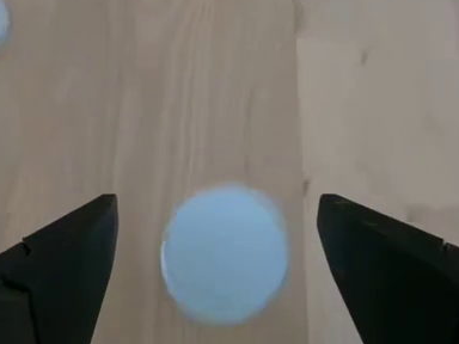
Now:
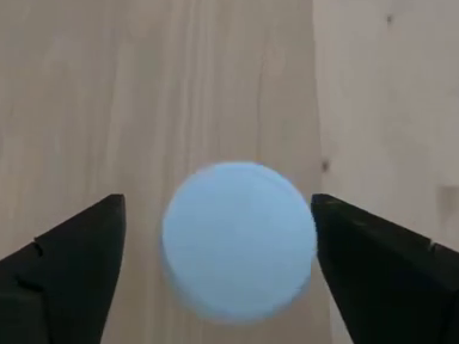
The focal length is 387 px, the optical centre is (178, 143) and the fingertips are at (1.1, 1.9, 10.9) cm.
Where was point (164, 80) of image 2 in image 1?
[164, 112]
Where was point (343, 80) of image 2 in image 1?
[322, 112]
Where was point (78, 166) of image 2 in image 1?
[86, 186]
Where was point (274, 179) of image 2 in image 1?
[259, 199]
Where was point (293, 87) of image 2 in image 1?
[278, 118]
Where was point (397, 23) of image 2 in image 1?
[370, 62]
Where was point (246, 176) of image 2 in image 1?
[236, 196]
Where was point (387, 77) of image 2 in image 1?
[361, 109]
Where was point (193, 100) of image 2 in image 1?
[189, 130]
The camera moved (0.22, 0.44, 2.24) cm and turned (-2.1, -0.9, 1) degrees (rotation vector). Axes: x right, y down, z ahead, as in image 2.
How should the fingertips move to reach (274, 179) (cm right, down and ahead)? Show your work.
Same point in image 1: (259, 199)
Lens distortion: small
With the camera's turn undone = (259, 199) rotated by (2.1, 0.9, -1) degrees = (266, 183)
Parallax in x = 266 - 274 = -8 px, too small to triangulate
Estimated depth ~ 8.9 cm
Right of the camera = (x - centre x) * depth / focal length = (274 - 178) * 8.9 / 387 = 2.2 cm
Down from the camera = (y - centre y) * depth / focal length = (179 - 143) * 8.9 / 387 = 0.8 cm
Offset = (right, down, depth) - fingertips = (2.2, 0.8, 8.9) - (1.1, 1.9, 10.9) = (1.1, -1.1, -2.0) cm
Between the fingers? maybe
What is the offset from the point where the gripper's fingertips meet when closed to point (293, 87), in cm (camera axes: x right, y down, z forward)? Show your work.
Same point in image 1: (278, 118)
Lens distortion: small
With the camera's turn undone = (278, 118) rotated by (2.1, 0.9, -1) degrees = (284, 102)
Parallax in y = 102 - 87 = 15 px
Pixels from centre = 102 - 143 = -41 px
Depth = (focal length * move down - pixels from centre * move ahead) / parallax = (387 * 0.44 - (-41) * 2.24) / 15 = (170.28 - (-91.84)) / 15 = 262.12 / 15 = 17.5 cm
Right of the camera = (x - centre x) * depth / focal length = (293 - 178) * 17.5 / 387 = 5.2 cm
Down from the camera = (y - centre y) * depth / focal length = (87 - 143) * 17.5 / 387 = -2.5 cm
Offset = (right, down, depth) - fingertips = (5.2, -2.5, 17.5) - (1.1, 1.9, 10.9) = (4.1, -4.4, 6.6) cm
Between the fingers? no
